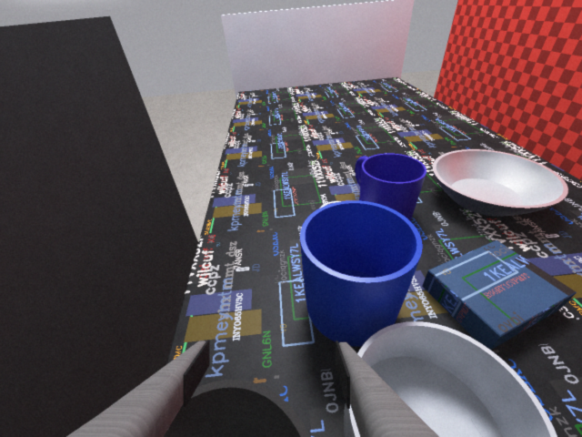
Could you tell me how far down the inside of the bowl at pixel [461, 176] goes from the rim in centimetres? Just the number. 3.2
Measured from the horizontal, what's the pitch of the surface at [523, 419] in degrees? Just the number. 90
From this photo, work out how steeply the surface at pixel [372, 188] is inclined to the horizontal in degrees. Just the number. 88
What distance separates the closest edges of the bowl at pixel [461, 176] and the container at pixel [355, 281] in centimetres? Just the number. 14.3
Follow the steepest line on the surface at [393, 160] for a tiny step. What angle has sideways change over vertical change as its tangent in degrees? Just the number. 1
